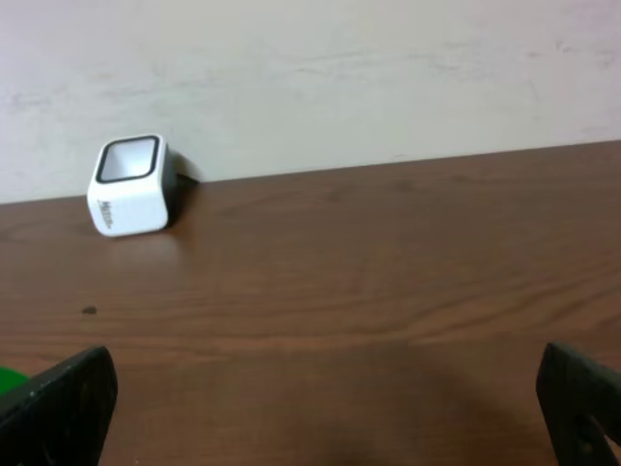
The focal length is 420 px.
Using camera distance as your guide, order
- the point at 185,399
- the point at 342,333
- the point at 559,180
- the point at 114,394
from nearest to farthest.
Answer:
1. the point at 114,394
2. the point at 185,399
3. the point at 342,333
4. the point at 559,180

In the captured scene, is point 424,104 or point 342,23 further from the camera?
point 424,104

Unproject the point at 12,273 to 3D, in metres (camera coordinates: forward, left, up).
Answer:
(0.478, 0.335, -0.046)

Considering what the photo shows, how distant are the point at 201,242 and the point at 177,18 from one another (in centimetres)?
27.2

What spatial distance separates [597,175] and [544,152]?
3.47 inches

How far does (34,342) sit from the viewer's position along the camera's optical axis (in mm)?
373

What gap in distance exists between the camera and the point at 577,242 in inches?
15.54

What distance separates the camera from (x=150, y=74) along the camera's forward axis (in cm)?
54.1

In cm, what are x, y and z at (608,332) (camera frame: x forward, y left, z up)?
(30.0, -21.9, -7.3)

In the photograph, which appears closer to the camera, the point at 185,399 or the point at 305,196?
the point at 185,399

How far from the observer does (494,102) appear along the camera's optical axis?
1.795 feet

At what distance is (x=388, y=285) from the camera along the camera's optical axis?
376 mm

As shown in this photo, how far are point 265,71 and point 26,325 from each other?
384 millimetres

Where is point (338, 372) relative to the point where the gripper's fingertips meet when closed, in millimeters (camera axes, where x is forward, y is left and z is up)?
(208, -18, -66)

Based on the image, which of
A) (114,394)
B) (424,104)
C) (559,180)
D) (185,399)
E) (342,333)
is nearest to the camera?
(114,394)

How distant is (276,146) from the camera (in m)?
0.59

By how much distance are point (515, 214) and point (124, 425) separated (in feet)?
1.36

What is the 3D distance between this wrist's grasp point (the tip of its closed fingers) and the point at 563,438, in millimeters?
52

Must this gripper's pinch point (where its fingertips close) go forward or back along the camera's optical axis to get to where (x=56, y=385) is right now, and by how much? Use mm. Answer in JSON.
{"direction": "back", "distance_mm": 18}

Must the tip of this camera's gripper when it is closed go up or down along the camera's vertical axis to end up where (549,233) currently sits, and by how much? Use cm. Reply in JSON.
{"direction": "up", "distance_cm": 3.4}

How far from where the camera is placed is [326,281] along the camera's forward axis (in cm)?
39.3

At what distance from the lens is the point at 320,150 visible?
59.0cm

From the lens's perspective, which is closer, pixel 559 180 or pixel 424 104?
pixel 559 180

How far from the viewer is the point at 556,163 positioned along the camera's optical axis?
542 millimetres

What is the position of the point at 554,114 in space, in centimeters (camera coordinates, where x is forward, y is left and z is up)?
(55.2, -32.9, 16.0)

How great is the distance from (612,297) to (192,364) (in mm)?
338

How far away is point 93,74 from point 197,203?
0.21 meters
